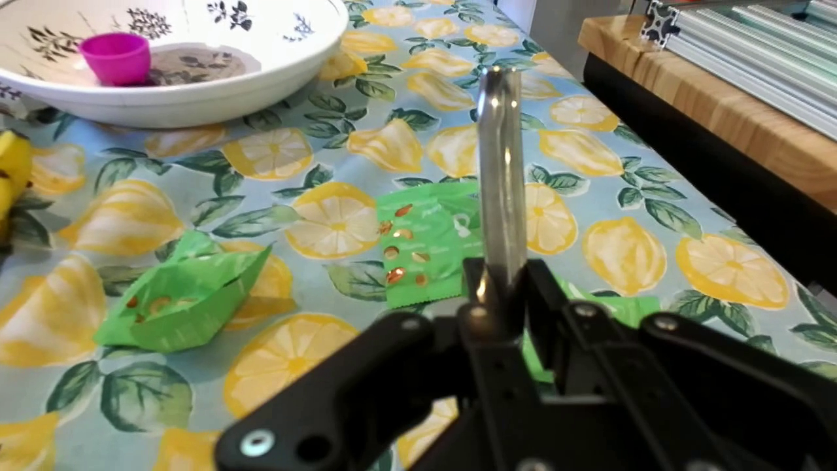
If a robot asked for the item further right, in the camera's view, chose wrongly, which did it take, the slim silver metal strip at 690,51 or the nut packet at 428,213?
the nut packet
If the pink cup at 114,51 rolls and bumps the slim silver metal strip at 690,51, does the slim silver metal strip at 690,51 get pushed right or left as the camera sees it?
right
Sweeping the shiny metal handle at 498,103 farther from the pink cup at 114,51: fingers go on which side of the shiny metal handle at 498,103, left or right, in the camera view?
left
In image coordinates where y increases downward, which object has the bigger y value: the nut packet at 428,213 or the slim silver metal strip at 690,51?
the nut packet
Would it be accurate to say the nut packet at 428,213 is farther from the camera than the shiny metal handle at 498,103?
yes
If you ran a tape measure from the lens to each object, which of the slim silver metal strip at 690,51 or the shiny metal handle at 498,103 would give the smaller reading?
the shiny metal handle
